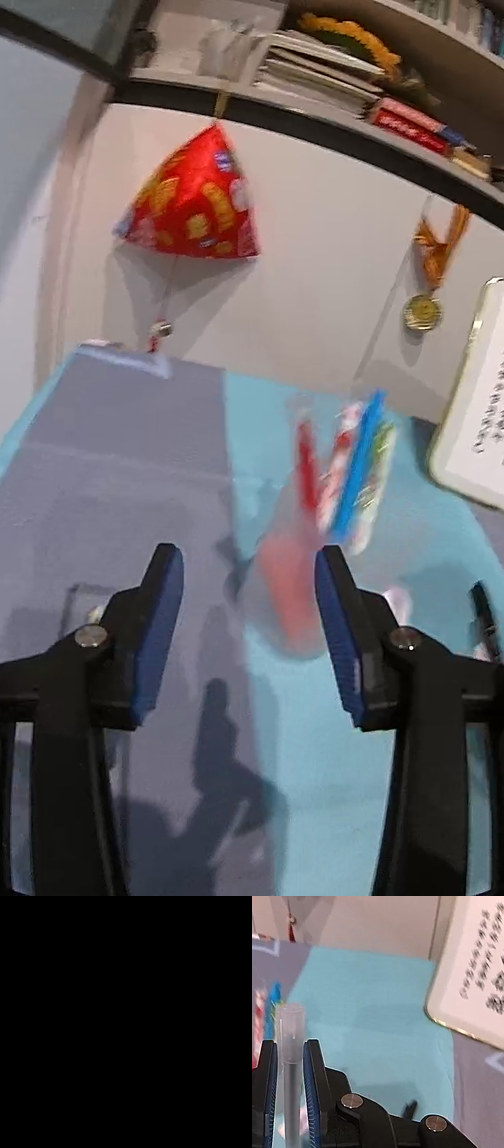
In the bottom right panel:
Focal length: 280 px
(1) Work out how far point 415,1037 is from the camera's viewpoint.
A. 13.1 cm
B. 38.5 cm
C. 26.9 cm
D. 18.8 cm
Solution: B
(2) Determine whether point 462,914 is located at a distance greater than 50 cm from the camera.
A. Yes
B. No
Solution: B
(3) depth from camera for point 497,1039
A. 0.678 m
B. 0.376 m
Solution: B
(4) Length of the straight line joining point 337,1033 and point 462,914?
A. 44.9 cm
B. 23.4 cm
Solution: B
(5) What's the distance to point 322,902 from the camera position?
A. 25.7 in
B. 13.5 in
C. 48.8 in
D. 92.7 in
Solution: A
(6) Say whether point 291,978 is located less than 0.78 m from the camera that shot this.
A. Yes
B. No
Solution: A
